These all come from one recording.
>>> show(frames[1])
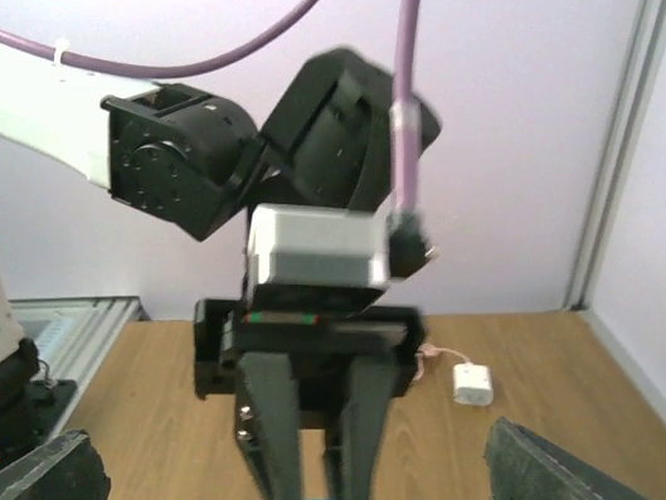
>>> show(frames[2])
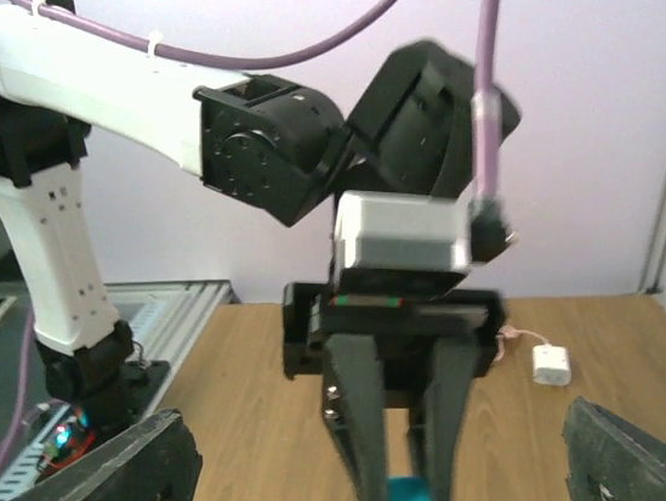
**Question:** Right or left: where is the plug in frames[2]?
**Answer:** right

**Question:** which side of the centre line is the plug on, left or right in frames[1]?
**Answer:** right

